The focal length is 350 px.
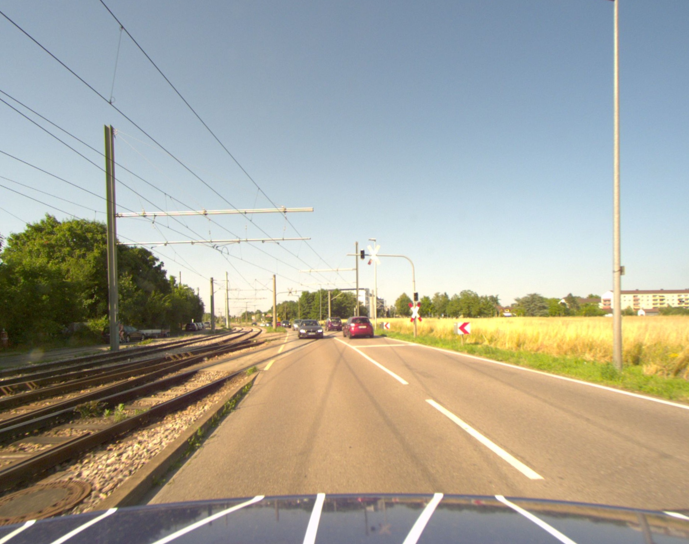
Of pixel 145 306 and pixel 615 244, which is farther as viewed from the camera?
pixel 145 306

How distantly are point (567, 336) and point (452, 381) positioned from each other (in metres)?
7.10

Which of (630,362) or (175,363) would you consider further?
(175,363)

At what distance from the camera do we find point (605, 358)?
32.0 ft

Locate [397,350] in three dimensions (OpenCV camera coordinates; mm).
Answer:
(2354, 3623, 15828)

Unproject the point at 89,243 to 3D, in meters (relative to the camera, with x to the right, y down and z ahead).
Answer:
(-25.92, -2.88, 34.15)

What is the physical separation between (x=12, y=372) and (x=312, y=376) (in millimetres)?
11260

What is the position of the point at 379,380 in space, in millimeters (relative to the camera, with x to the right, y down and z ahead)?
(850, 2739, 8513)

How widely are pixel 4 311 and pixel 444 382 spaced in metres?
27.4

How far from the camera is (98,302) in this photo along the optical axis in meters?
35.5

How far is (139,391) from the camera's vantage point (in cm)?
832

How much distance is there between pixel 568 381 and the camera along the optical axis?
8.07 m

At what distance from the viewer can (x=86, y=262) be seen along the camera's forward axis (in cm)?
3177

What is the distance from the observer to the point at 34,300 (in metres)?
22.8

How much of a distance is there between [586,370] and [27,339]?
95.8 feet

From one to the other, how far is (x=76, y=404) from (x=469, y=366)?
32.8 ft

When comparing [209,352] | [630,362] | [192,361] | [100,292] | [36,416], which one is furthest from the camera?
[100,292]

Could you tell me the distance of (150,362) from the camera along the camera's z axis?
513 inches

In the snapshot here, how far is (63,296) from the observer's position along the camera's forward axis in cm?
2513

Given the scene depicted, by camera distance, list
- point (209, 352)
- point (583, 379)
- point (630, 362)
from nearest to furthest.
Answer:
1. point (583, 379)
2. point (630, 362)
3. point (209, 352)

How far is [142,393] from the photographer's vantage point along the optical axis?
7327 mm

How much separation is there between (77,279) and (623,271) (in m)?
37.5

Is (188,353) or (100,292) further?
(100,292)
